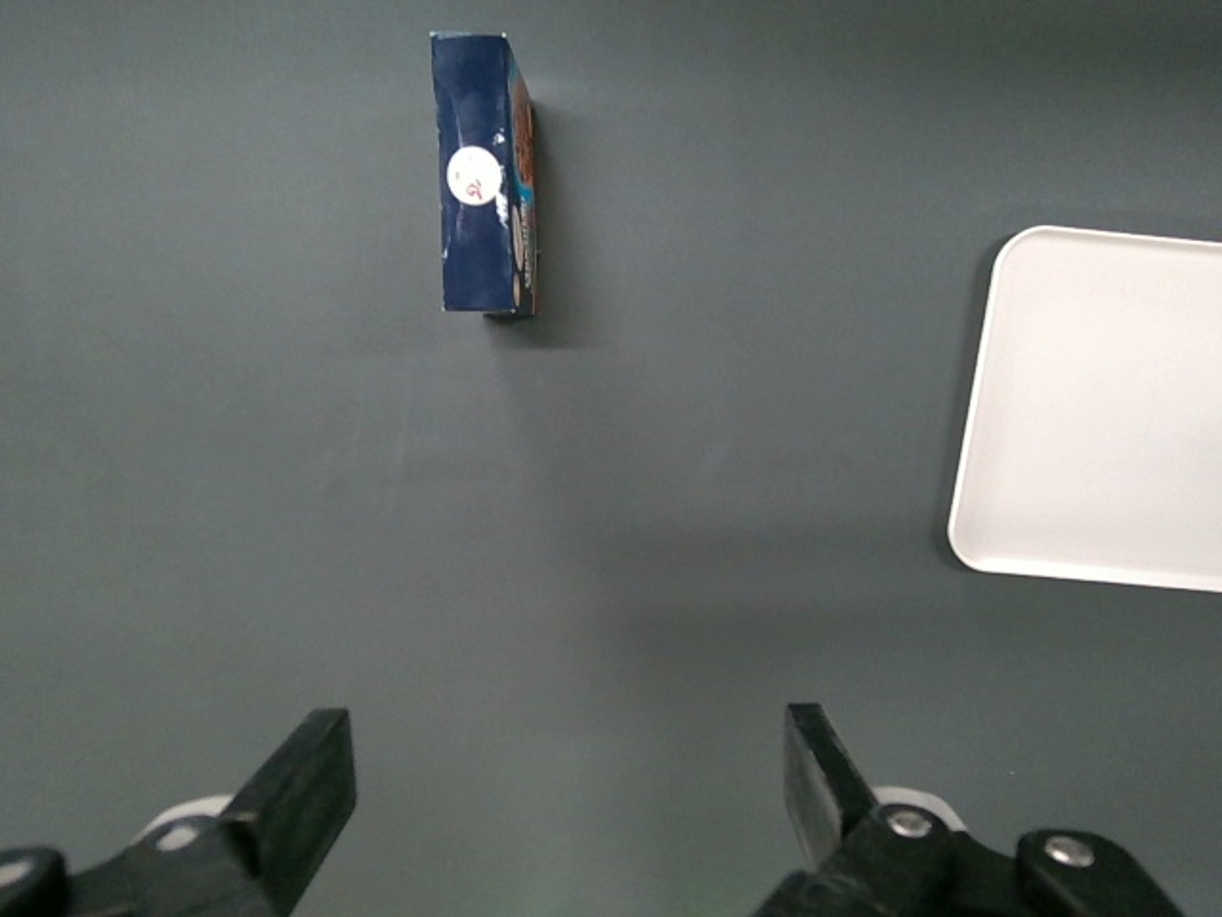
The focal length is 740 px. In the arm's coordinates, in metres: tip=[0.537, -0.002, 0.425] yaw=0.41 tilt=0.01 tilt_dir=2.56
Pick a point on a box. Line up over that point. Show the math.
Box: pixel (485, 119)
Going straight down, the gripper lands at: (600, 450)
Gap right in the image: about -0.059 m
Gap up in the image: about 0.209 m
Image right, in the arm's axes = (cos(yaw), sin(yaw)) = (cos(0.41), sin(0.41)) = (0.917, 0.399)
Image up, in the arm's axes = (-sin(yaw), cos(yaw)) = (-0.399, 0.917)
Move = gap right * image right + gap up * image up = -0.059 * (0.917, 0.399) + 0.209 * (-0.399, 0.917) = (-0.137, 0.168) m
Goal = tip + move = (0.537, -0.002) + (-0.137, 0.168) = (0.400, 0.166) m
Length of the move = sqrt((-0.137)^2 + 0.168^2) = 0.217 m
Lined up before the move (within 0.02 m)? 0.217 >= 0.02, so no
